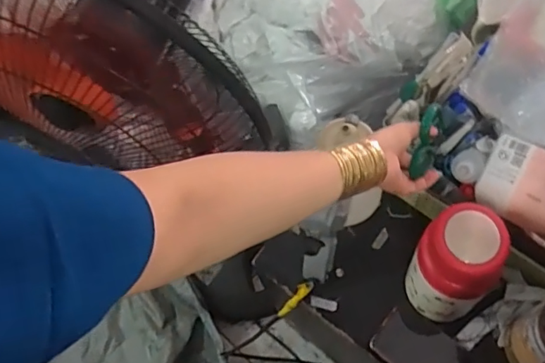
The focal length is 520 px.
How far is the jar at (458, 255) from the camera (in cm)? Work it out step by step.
Opposite edges: (487, 207), (430, 320)
Actual size ≈ 15.5 cm
Size in pixels = sqrt((487 - 430)^2 + (320 - 207)^2) = 127 px
Depth = focal length * actual size / size in pixels = 520 * 15.5 / 127 = 63.5 cm
